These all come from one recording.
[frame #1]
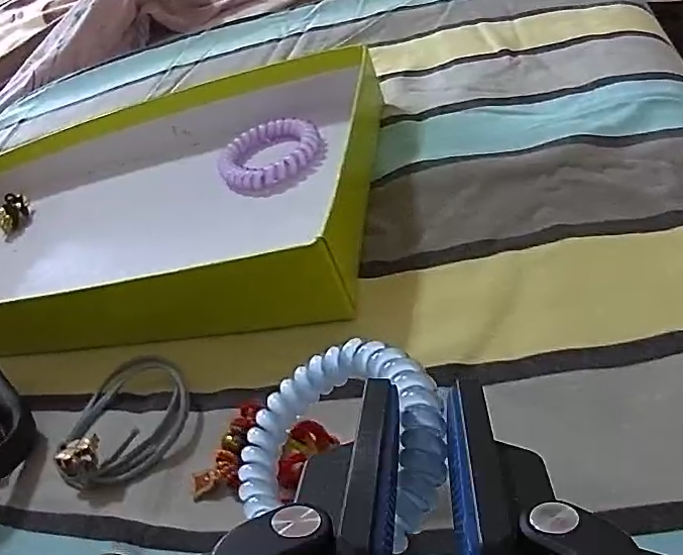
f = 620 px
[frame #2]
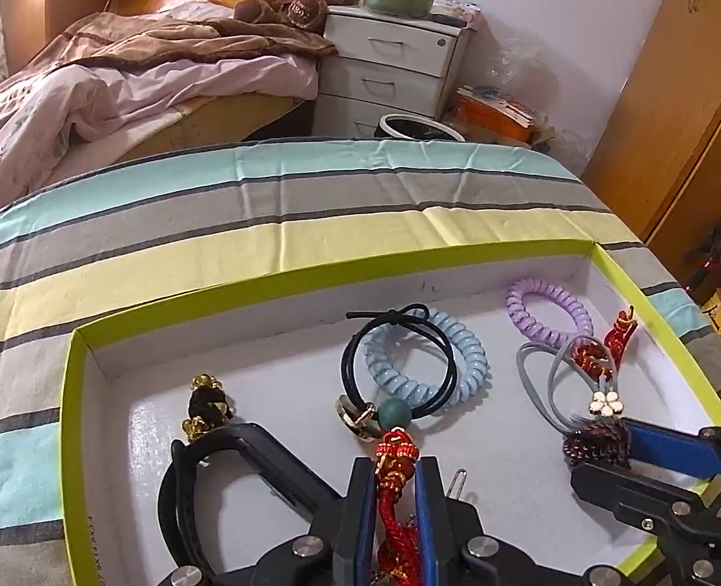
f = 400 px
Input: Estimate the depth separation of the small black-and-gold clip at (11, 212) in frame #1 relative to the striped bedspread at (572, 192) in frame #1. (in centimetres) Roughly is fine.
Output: 12 centimeters
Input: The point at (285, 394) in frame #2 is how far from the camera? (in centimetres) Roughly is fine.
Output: 15 centimeters
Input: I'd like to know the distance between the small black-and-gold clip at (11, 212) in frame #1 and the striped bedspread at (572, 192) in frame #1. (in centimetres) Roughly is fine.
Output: 31 centimeters
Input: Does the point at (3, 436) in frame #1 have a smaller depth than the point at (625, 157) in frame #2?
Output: Yes
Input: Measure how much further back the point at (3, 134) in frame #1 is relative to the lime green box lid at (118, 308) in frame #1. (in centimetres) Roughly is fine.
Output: 30 centimeters
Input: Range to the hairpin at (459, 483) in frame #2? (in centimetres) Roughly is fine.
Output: 13 centimeters
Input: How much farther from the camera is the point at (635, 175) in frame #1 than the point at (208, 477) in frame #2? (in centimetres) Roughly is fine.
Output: 9 centimeters
